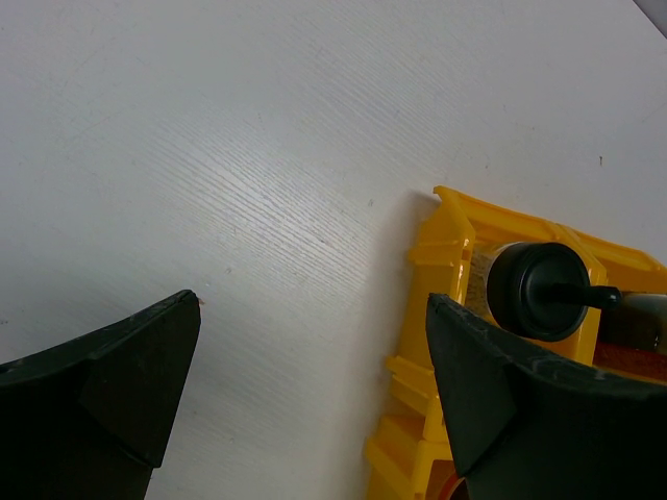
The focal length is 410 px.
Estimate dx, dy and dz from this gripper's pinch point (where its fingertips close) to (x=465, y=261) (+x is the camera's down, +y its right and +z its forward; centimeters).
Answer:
(-1.1, 9.8, 12.1)

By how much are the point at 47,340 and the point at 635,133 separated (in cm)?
56.5

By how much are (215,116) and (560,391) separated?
288 millimetres

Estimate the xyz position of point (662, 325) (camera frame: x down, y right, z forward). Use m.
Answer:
(0.052, 0.244, 0.293)

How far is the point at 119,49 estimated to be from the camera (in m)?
0.278

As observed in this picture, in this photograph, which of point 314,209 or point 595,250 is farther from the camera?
point 595,250

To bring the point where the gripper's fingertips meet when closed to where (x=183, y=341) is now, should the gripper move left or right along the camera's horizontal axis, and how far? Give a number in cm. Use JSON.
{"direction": "left", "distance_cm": 4.1}

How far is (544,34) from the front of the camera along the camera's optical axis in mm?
391

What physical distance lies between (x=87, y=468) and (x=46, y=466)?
0.039ft

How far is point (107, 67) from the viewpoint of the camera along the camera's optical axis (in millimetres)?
276

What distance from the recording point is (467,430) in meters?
0.106

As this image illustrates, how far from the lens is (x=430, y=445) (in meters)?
0.260

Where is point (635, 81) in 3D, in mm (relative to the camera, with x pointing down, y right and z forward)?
(-182, 327, 428)

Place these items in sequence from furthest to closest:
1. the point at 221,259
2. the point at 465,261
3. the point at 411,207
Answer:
the point at 411,207 → the point at 221,259 → the point at 465,261

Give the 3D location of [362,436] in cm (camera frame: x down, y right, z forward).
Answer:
(14.8, 2.9, 32.9)

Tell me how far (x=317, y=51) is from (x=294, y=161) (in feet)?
0.299

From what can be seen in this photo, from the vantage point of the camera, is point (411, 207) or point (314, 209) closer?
point (314, 209)

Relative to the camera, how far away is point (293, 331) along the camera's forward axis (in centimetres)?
31.3

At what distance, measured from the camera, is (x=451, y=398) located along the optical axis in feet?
0.391

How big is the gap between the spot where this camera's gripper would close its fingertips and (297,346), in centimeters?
17.4

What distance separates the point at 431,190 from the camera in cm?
35.2

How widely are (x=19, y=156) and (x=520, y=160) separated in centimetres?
39.9

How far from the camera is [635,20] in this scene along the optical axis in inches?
16.83

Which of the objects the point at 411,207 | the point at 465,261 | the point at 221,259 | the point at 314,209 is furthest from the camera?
the point at 411,207

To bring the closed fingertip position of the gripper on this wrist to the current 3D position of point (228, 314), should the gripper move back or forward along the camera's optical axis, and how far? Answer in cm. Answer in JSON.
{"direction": "forward", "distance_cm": 14.9}

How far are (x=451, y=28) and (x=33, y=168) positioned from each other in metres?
0.348
